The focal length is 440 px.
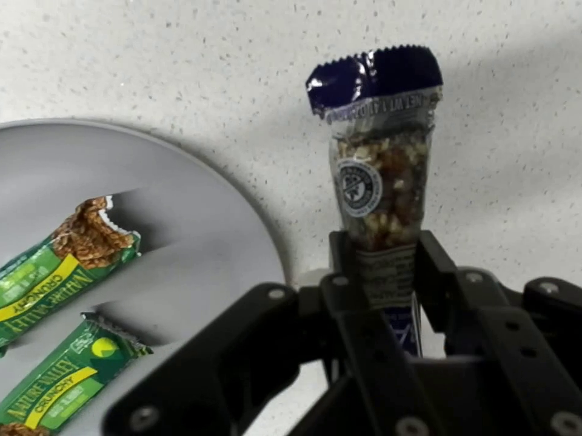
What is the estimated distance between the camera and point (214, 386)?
88 mm

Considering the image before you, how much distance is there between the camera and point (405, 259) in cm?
15.4

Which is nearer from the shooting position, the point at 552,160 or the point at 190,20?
the point at 190,20

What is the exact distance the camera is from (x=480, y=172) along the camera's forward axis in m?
0.320

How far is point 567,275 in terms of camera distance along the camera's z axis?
0.371 m

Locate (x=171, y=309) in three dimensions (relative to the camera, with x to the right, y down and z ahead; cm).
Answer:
(-8.5, 6.5, 31.8)

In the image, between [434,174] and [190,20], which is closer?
[190,20]

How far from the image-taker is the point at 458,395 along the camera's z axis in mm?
85

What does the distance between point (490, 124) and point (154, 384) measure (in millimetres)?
291

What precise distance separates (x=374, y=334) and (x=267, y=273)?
8.70 inches

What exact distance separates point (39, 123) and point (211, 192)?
10.2 centimetres

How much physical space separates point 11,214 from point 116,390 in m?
0.151

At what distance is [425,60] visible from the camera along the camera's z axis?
0.129 m

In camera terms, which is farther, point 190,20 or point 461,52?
point 461,52

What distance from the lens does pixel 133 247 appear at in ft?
0.908

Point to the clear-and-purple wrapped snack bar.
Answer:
(385, 175)

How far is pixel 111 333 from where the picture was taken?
29.7cm

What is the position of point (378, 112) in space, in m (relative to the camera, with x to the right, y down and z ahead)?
(0.026, -0.031, 0.130)
